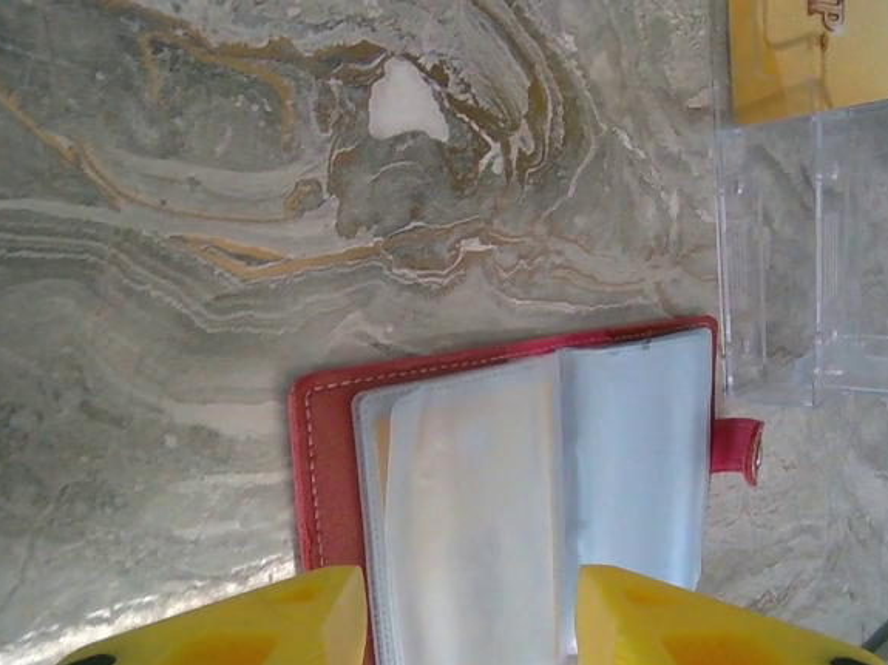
> Which direction in the camera image, left or right, would you advise sending the gripper so it ends up nearer the tan-yellow credit card at x=805, y=54?
Right.
> If the tan-yellow credit card at x=805, y=54 were nudged toward the picture's centre line, which way would it travel, left or right?
Left.
